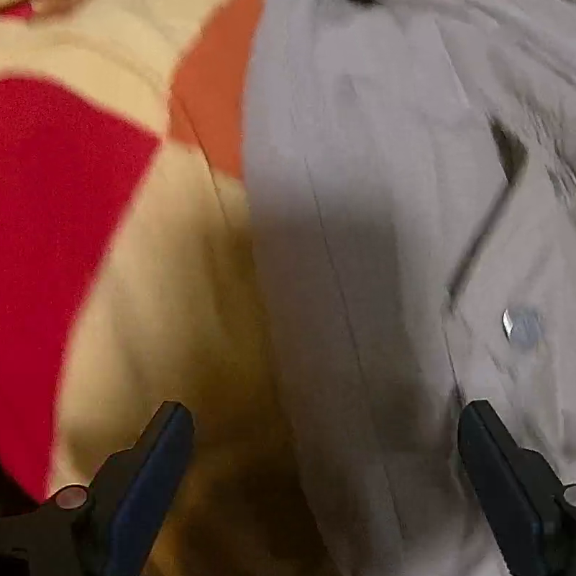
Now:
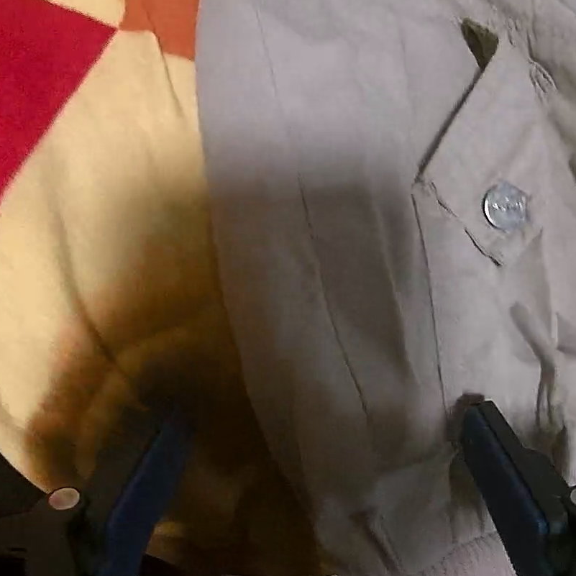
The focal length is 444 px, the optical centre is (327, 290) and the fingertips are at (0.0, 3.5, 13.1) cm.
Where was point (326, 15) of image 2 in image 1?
[364, 126]
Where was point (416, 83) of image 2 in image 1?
[448, 198]
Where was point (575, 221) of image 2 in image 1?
out of view
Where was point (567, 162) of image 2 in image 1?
out of view
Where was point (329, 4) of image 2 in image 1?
[367, 113]
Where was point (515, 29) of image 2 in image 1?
[542, 126]
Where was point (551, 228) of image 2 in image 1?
[564, 340]
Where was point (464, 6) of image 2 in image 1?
[495, 108]
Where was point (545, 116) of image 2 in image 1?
[567, 217]
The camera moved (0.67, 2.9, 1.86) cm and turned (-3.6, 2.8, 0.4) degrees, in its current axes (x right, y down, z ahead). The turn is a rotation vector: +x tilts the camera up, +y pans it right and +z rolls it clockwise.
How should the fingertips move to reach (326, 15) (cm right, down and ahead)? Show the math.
Same point in image 1: (364, 126)
Lens distortion: too large to triangulate
Depth by eye ≈ 13.9 cm
Right of the camera ≈ 0.0 cm
Down from the camera ≈ -10.0 cm
From the fingertips = (right, down, depth) - fingertips = (0.0, -10.0, 13.9) - (0.0, 3.5, 13.1) = (0.0, -13.5, 0.8) cm
Between the fingers? no
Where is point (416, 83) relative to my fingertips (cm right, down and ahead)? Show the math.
Same point in image 1: (448, 198)
Lens distortion: too large to triangulate
Depth by eye ≈ 13.7 cm
Right of the camera ≈ 3.0 cm
Down from the camera ≈ -7.0 cm
From the fingertips = (right, down, depth) - fingertips = (3.0, -7.0, 13.7) - (0.0, 3.5, 13.1) = (3.0, -10.5, 0.6) cm
Between the fingers? no
